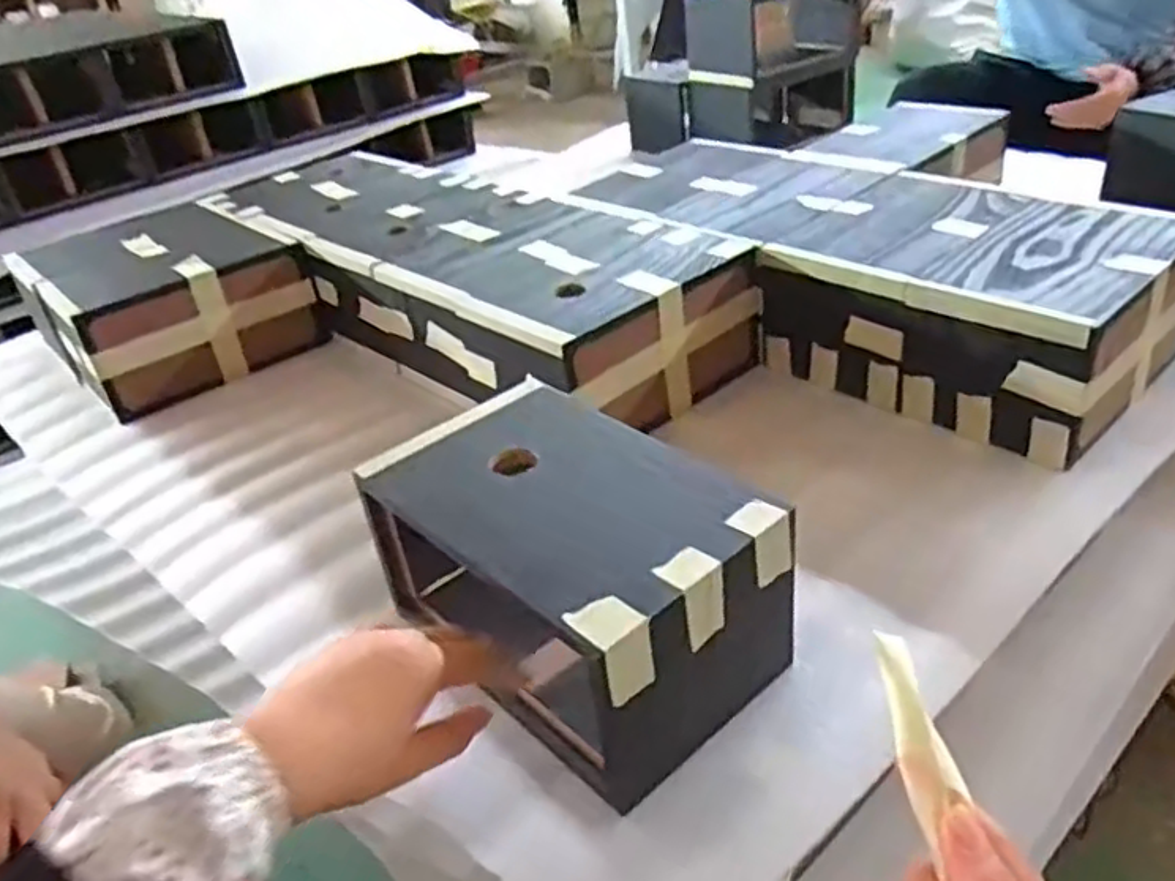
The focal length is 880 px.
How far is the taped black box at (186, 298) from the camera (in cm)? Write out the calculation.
Endpoints: (50, 346), (296, 248)
True size ≈ 27.9 cm
Size in the image = √((296 - 50)² + (346 - 248)²) = 265 px
Distance = focal length × true size / size in the image = 880 × 27.9 / 265 = 92.6 cm
